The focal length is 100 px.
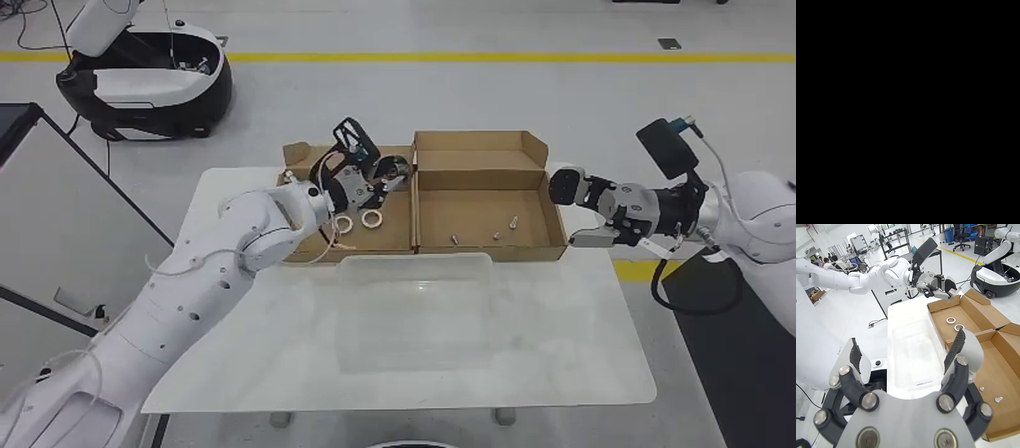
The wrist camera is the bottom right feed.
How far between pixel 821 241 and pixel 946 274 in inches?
241.79

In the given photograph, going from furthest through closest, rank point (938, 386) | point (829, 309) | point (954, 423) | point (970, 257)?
point (829, 309) > point (970, 257) > point (938, 386) > point (954, 423)

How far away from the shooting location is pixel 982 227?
3302mm

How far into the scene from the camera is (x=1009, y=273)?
4.548 feet

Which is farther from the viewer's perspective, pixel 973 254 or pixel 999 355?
pixel 973 254

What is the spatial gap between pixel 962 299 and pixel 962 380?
0.686 metres

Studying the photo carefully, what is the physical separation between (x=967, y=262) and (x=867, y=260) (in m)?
3.938

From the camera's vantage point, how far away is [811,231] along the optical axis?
13.054 feet

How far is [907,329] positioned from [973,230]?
609.7cm

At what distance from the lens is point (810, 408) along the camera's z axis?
47.23 inches

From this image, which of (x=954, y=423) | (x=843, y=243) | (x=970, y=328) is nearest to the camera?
(x=954, y=423)

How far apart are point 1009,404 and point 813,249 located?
7679 millimetres

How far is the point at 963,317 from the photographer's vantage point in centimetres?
58.0

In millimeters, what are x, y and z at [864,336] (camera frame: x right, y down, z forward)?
(-774, 5, 1800)

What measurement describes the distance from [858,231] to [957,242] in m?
4.453

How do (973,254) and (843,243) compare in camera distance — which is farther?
(843,243)

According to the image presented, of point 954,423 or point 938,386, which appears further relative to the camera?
point 938,386

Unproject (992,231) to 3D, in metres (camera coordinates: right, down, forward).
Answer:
(2.535, -3.111, 2.530)

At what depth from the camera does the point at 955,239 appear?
344.5cm

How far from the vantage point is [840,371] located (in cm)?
7.6

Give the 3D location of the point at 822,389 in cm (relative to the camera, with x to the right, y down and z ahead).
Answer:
(-33.5, 20.9, 39.6)

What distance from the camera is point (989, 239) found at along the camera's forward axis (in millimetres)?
2455

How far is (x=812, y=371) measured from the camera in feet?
1.138
